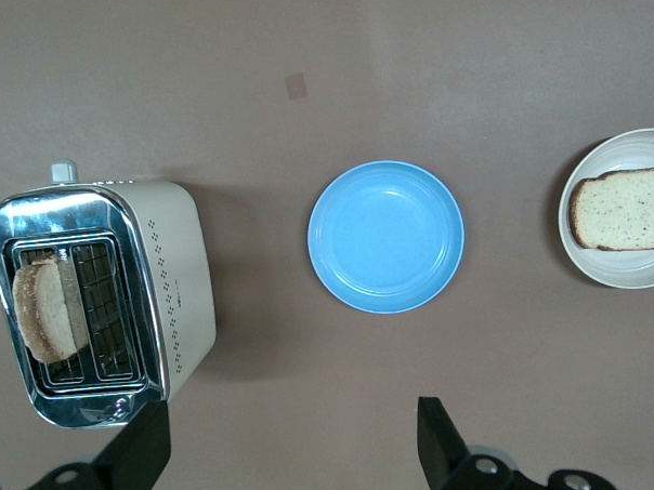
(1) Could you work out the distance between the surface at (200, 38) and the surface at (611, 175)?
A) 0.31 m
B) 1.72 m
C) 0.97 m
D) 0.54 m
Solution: D
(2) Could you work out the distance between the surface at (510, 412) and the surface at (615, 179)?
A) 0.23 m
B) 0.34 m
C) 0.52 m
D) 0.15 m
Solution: B
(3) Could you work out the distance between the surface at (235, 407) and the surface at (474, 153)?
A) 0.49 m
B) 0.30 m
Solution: A
